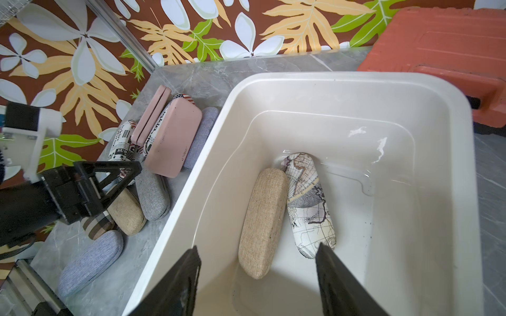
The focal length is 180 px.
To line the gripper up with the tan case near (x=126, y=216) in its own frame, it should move 28.4 centimeters to the left and 20.0 centimeters down.
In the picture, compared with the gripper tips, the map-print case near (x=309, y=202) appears higher.
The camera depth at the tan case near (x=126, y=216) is 39.8 centimeters.
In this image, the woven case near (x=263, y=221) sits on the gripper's right.
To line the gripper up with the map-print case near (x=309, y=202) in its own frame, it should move 8.8 centimeters to the right and 9.5 centimeters down.
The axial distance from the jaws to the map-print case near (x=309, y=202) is 15.7 centimeters.
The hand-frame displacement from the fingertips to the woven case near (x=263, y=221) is 1.6 centimeters to the right, 11.6 centimeters down and 14.0 centimeters forward.
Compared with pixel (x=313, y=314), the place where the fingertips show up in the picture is higher.
